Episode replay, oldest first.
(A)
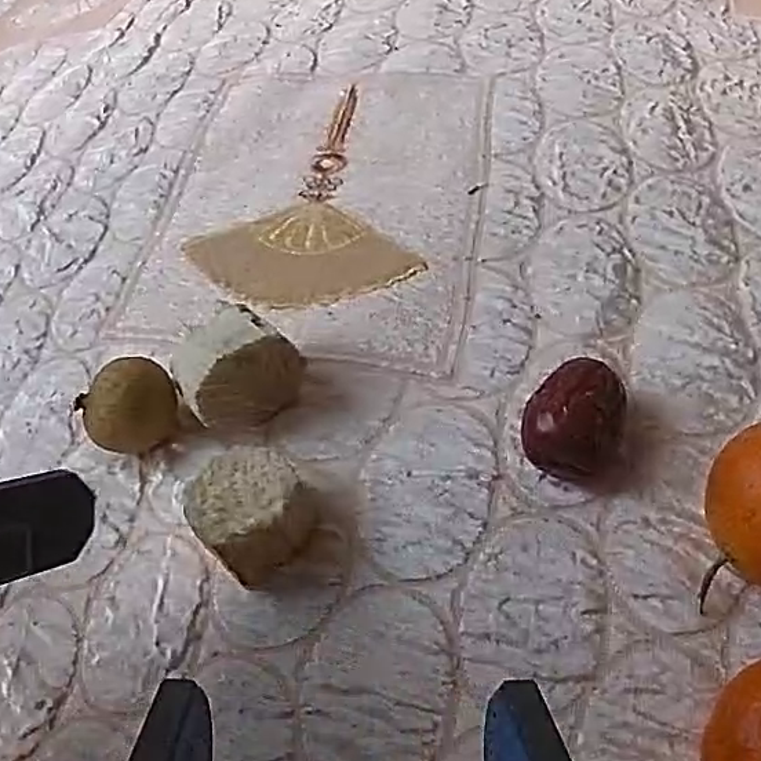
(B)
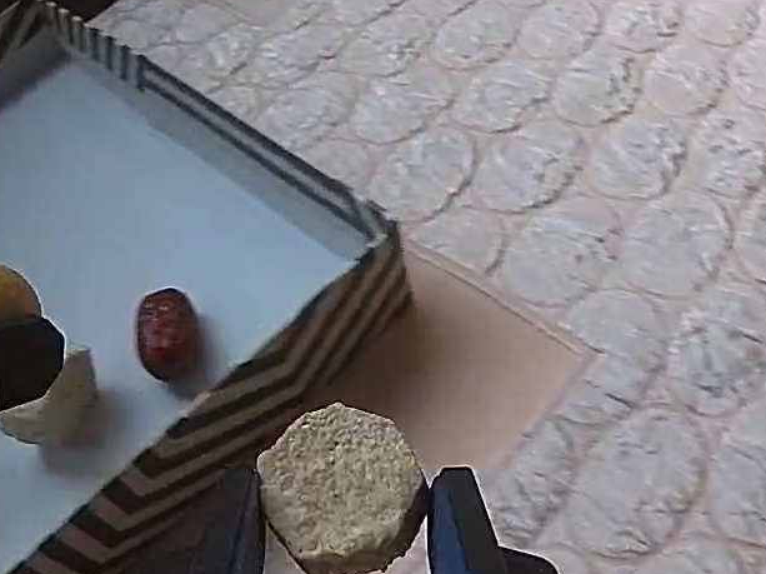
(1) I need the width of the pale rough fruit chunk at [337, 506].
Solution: 2.6 cm
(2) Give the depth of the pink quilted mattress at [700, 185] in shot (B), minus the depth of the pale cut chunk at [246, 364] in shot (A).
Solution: 3.2 cm
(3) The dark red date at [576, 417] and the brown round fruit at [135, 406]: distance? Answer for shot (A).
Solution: 10.3 cm
